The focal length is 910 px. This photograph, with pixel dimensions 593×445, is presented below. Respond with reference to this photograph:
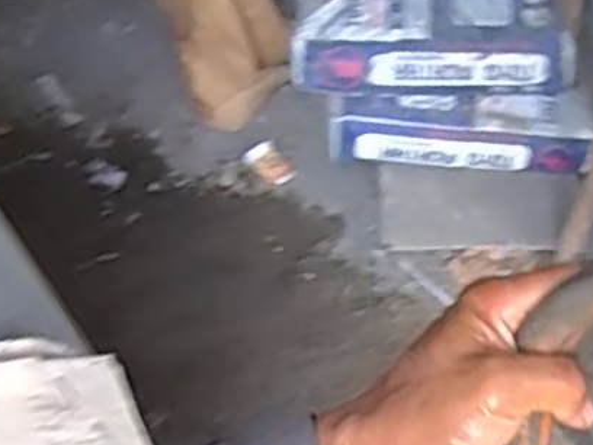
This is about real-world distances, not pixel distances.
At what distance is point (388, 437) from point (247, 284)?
4.849 feet

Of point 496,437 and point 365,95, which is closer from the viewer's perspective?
point 496,437

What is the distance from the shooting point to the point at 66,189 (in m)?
2.137

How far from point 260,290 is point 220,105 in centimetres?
49.4

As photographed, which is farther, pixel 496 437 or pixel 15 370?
pixel 15 370

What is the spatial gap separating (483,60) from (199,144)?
0.781 meters

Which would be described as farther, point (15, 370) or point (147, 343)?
point (147, 343)

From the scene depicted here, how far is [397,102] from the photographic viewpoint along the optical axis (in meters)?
1.710

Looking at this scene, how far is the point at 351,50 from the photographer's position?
1.713 m

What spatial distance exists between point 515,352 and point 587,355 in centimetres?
5.6

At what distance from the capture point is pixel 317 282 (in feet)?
6.091

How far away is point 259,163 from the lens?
2044mm

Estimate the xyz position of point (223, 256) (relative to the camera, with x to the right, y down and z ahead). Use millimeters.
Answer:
(-144, 68, 1860)

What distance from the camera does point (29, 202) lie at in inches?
84.01

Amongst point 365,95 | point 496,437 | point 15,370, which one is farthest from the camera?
point 365,95

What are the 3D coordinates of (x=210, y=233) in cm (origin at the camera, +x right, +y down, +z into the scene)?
(-16.9, 2.1, 186.1)

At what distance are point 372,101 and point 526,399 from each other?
1.380 m

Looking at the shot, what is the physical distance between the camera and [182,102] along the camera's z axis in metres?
2.204

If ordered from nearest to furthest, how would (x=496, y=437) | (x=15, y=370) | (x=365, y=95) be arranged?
(x=496, y=437) → (x=15, y=370) → (x=365, y=95)

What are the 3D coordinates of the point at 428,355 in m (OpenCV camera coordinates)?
(0.058, 0.058, 0.395)

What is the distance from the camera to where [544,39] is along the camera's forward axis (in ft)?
5.319

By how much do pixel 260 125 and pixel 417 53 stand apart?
554 millimetres

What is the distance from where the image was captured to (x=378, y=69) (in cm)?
169.5
